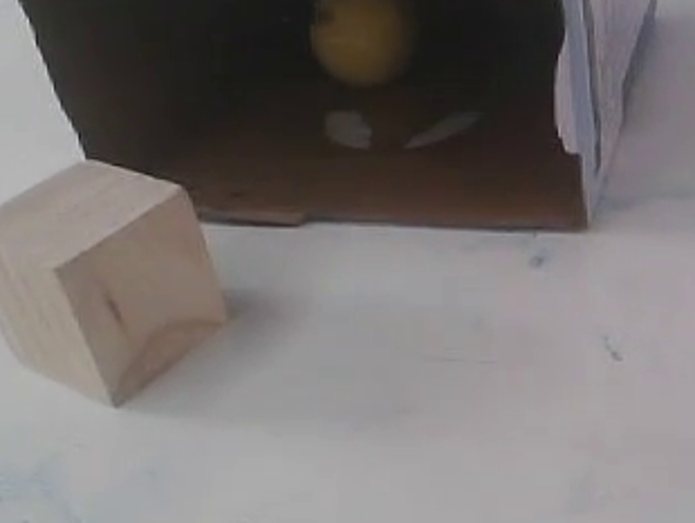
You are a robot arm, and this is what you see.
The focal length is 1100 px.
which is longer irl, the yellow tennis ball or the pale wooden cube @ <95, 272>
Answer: The pale wooden cube.
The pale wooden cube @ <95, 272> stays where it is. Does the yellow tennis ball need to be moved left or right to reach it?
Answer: Left.
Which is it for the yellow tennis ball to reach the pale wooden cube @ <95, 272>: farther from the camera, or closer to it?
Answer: Closer.
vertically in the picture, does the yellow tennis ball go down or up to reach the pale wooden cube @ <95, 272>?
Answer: Down.
